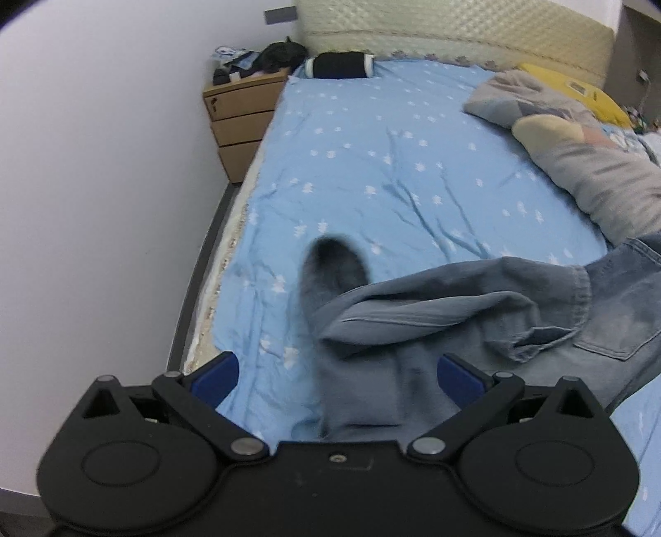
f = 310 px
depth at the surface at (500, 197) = 611mm
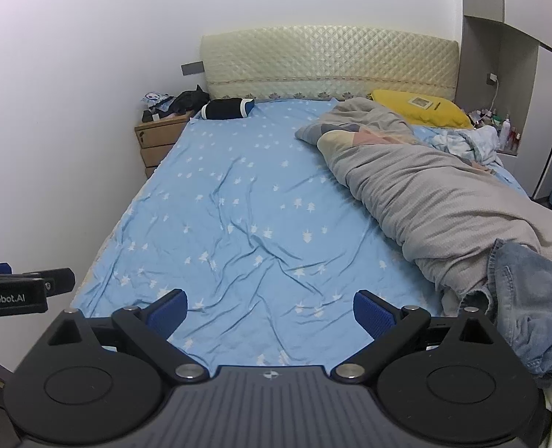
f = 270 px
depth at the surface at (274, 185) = 948mm
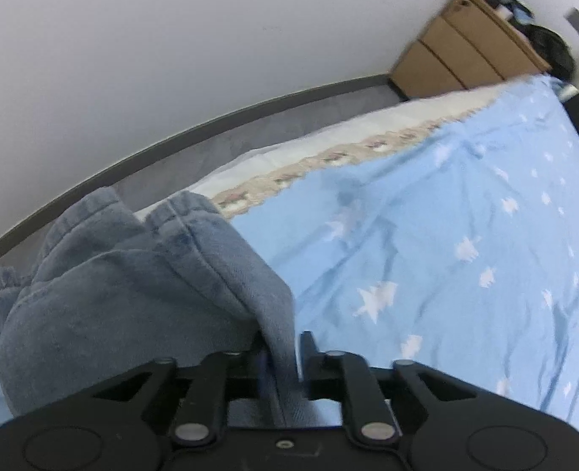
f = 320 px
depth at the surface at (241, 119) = 897mm
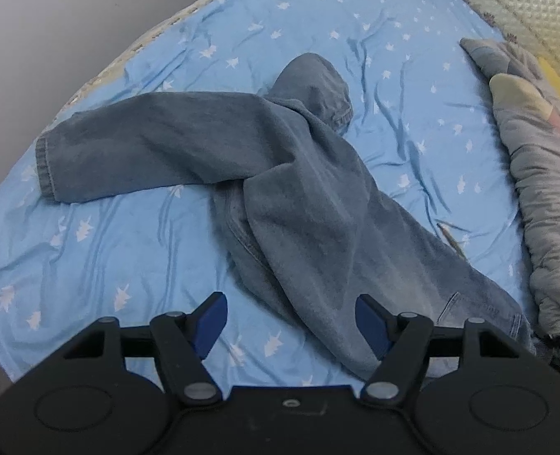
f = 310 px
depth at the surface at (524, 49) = 834mm
